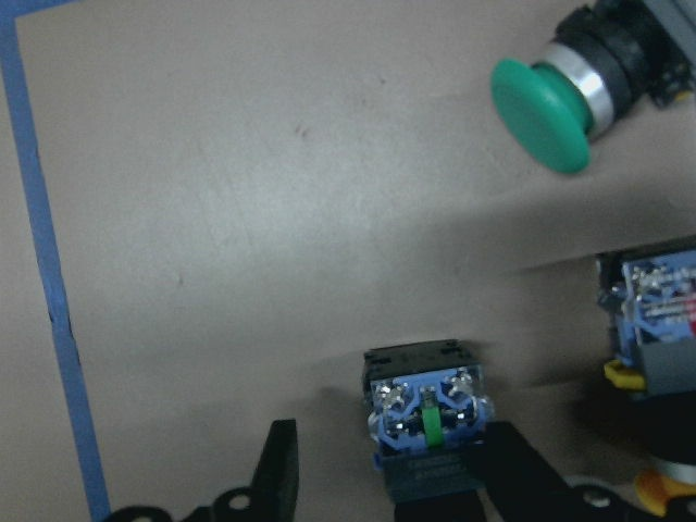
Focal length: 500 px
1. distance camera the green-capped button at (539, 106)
About 13.0 centimeters.
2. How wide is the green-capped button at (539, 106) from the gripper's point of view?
About 3.5 centimeters.
